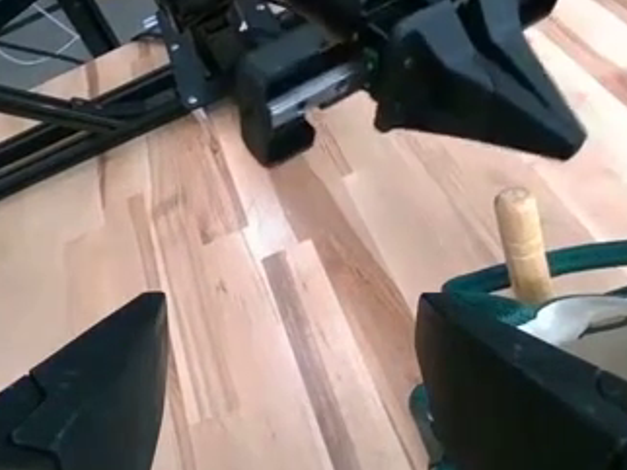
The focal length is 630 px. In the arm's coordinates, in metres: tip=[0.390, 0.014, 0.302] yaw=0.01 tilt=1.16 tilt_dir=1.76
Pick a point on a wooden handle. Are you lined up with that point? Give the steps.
Wooden handle: pixel (536, 293)
Going straight down, the gripper lands: below the picture
Offset right in the picture: about 0.056 m
Offset up in the picture: about 0.093 m
Picture right, in the arm's axes = (cos(yaw), sin(yaw)) = (cos(0.01), sin(0.01)) = (1.000, 0.010)
Picture up, in the arm's axes = (-sin(yaw), cos(yaw)) = (-0.010, 1.000)
Move = offset right * picture right + offset up * picture up = 0.056 * (1.000, 0.010) + 0.093 * (-0.010, 1.000) = (0.055, 0.094) m
New position = tip + move = (0.390, 0.014) + (0.055, 0.094) = (0.445, 0.108) m
Length of the move = sqrt(0.055^2 + 0.094^2) = 0.109 m
Lined up (within 0.02 m)? 0.109 >= 0.02, so no
